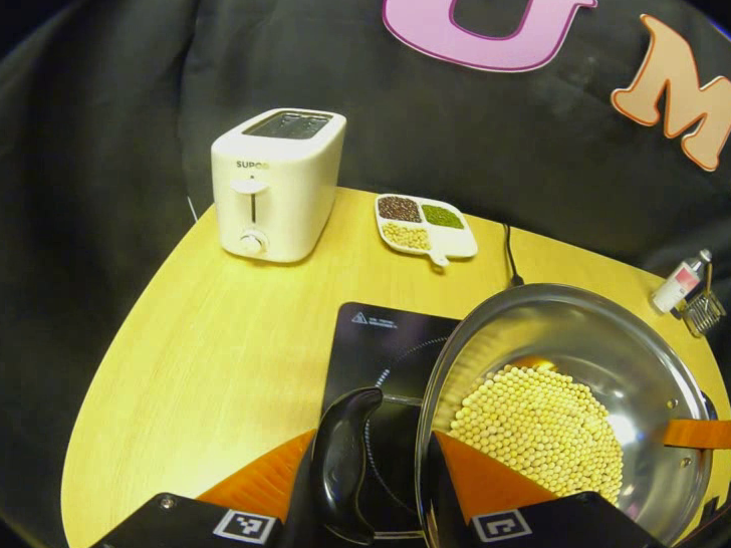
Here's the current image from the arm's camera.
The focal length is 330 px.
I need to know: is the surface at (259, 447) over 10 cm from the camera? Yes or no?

yes

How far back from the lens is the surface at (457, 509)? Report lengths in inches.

2.5 in, roughly.

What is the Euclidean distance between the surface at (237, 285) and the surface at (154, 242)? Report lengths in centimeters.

Roughly 33.0 cm.

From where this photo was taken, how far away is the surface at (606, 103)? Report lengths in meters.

It's 0.333 m away.

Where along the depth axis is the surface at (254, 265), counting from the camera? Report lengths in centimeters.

The depth is 37.0 cm.

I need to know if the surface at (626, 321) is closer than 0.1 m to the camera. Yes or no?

no

